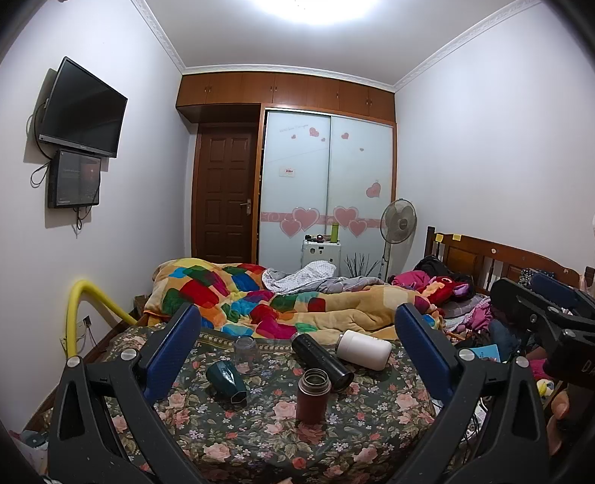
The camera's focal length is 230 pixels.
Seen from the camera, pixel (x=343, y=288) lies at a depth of 109.4 centimeters.
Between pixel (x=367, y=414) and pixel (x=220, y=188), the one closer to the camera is pixel (x=367, y=414).
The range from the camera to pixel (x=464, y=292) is 106.2 centimeters.
